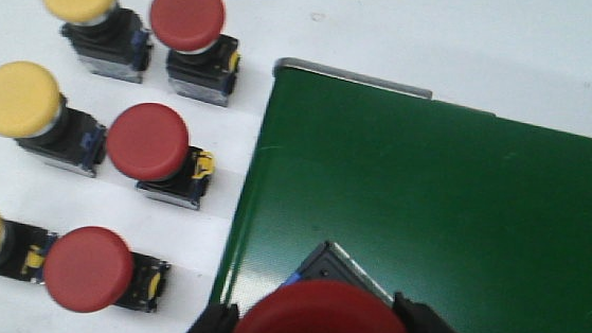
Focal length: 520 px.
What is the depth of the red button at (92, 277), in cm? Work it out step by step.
Physical size ≈ 3.7 cm
Edge pixels: (69, 232), (106, 305)
Size in pixels = √((106 - 69)² + (305 - 232)²) = 82 px
Distance = focal length · physical size / size in pixels = 520 · 3.7 / 82 = 23.5 cm
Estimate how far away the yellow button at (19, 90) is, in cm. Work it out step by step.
Physical size ≈ 3.7 cm
Edge pixels: (19, 62), (19, 137)
Size in pixels = 137 - 62 = 75 px
Distance = focal length · physical size / size in pixels = 520 · 3.7 / 75 = 25.7 cm
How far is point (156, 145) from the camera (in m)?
0.24
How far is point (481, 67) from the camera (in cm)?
33.8
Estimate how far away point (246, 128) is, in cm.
32.5
